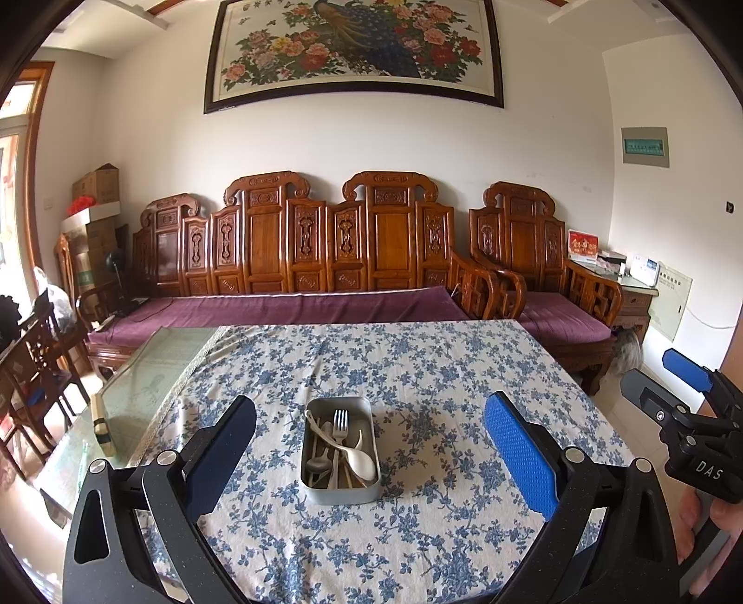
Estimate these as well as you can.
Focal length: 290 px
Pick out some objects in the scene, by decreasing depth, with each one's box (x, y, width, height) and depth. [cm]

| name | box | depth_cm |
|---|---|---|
| wooden sofa | [78, 171, 445, 197] | 150.0 |
| purple seat cushion | [89, 287, 379, 61] | 135.5 |
| wooden sofa | [469, 182, 153, 212] | 126.4 |
| purple seat cushion | [518, 292, 93, 54] | 115.9 |
| gray rectangular container | [299, 396, 83, 109] | 55.8 |
| silver fork | [327, 409, 21, 80] | 49.6 |
| white spoon | [305, 409, 71, 73] | 42.2 |
| blue floral tablecloth | [140, 321, 492, 283] | 34.3 |

